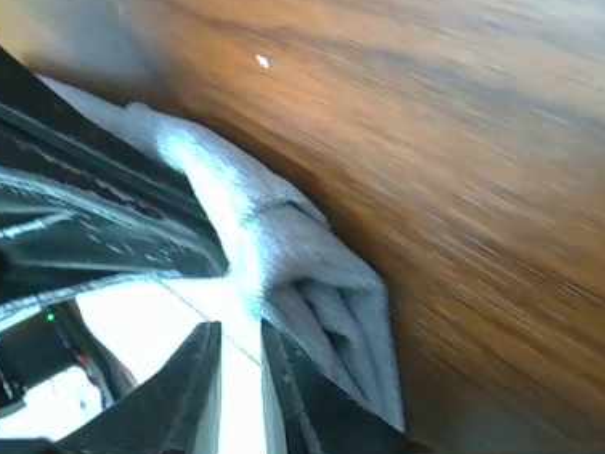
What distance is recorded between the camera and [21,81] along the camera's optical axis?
0.136 meters

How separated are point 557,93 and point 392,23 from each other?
0.081 ft

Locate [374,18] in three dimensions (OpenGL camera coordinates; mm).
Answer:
(9, 28, -87)

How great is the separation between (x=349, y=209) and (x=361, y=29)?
0.034m

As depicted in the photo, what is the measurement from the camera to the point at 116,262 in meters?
0.147

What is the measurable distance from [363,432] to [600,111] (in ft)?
0.151

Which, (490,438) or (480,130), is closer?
(480,130)

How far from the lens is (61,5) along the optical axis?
0.196m

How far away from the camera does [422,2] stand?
8.0 cm

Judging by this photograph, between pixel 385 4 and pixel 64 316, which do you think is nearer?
pixel 385 4

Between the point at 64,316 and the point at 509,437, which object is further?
the point at 64,316

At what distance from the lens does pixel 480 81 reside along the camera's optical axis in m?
0.078

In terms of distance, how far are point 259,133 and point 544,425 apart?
2.89 inches

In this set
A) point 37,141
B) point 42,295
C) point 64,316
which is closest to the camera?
point 37,141

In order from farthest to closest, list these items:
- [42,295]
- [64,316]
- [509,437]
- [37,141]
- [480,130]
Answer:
[64,316] > [42,295] > [37,141] > [509,437] > [480,130]

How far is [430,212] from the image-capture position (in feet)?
0.314

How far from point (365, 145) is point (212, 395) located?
0.049 meters

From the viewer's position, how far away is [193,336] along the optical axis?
0.418 feet

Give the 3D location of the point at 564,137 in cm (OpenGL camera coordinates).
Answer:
(2.8, 1.0, -7.2)

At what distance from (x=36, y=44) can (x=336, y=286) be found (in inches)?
7.40

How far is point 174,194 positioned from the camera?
0.136 metres

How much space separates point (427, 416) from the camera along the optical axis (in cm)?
12.3

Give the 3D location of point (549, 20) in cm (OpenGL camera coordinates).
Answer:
(2.5, 2.1, -6.7)
